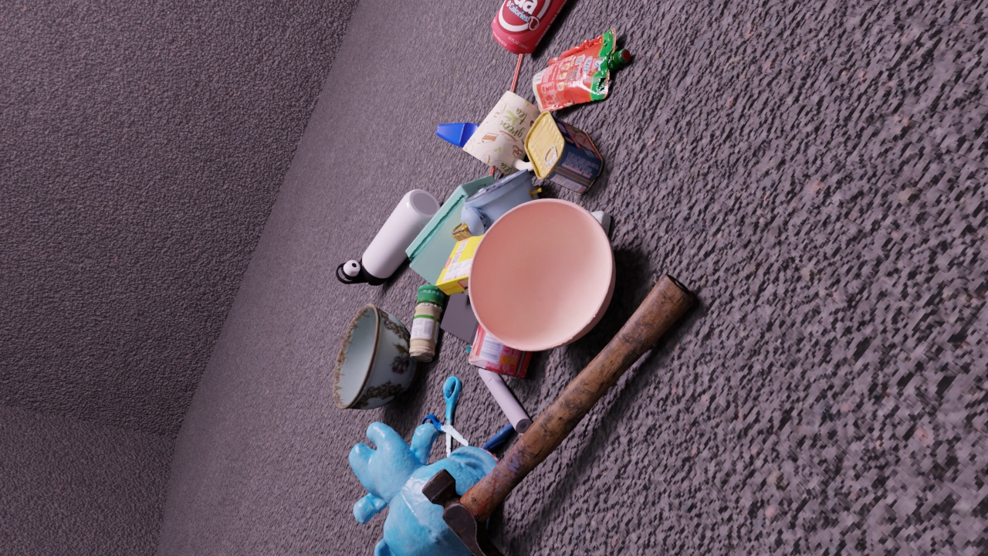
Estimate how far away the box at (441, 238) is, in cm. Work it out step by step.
Edges: (489, 175), (427, 282)
Real size across the view ~ 17.5 cm
Size in pixels = sqrt((489 - 427)**2 + (282 - 175)**2) = 124 px
Focal length ~ 710 px
Depth = focal length * real size / size in pixels = 710 * 17.5 / 124 = 100.2 cm
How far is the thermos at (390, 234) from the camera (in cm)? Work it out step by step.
Edges: (430, 193), (345, 284)
Real size across the view ~ 21.6 cm
Size in pixels = sqrt((430 - 345)**2 + (284 - 193)**2) = 125 px
Depth = focal length * real size / size in pixels = 710 * 21.6 / 125 = 122.7 cm
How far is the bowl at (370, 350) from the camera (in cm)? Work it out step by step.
Edges: (372, 304), (372, 409)
Real size across the view ~ 15.7 cm
Size in pixels = 409 - 304 = 105 px
Depth = focal length * real size / size in pixels = 710 * 15.7 / 105 = 106.2 cm
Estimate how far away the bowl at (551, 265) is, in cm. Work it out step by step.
Edges: (541, 199), (541, 351)
Real size across the view ~ 15.3 cm
Size in pixels = 351 - 199 = 152 px
Depth = focal length * real size / size in pixels = 710 * 15.3 / 152 = 71.5 cm
